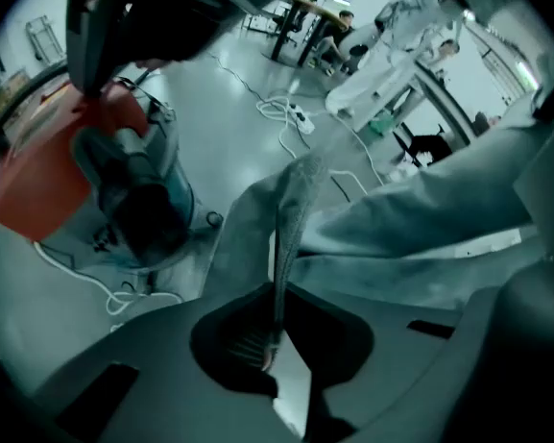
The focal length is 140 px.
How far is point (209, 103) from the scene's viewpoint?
0.676 metres

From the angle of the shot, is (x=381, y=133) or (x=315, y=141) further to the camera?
(x=381, y=133)

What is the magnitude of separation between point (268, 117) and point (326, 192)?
59.5 centimetres

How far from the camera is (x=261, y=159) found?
674mm

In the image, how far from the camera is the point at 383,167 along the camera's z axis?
95.3 cm

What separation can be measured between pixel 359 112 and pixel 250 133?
42.53 inches

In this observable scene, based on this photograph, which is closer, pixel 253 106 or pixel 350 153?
pixel 253 106

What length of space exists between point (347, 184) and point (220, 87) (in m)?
1.102

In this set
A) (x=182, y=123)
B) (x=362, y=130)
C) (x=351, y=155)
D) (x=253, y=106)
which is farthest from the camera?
(x=362, y=130)

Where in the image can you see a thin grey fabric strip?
(286,247)

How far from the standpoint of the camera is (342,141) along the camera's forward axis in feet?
3.180

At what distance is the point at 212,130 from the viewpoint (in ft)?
2.059

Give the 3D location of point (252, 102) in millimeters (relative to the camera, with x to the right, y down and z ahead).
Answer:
(-167, -801, 789)

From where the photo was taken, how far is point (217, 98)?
0.707 metres

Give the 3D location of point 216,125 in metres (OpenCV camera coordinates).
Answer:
(-0.323, -0.509, 0.644)

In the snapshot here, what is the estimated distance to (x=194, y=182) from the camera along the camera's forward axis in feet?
1.755

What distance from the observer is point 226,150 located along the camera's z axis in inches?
24.52

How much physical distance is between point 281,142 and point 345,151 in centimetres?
51.4
